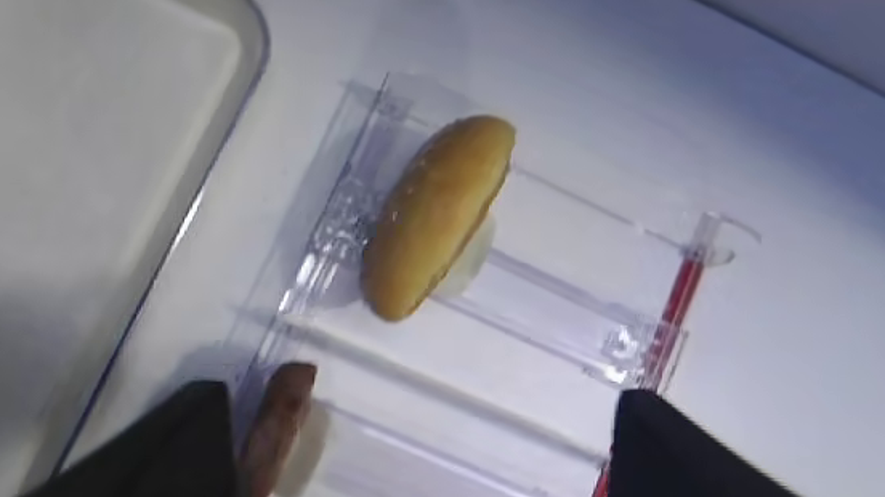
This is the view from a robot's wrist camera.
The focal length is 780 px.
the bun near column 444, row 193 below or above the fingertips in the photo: above
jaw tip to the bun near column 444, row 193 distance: 0.17 meters
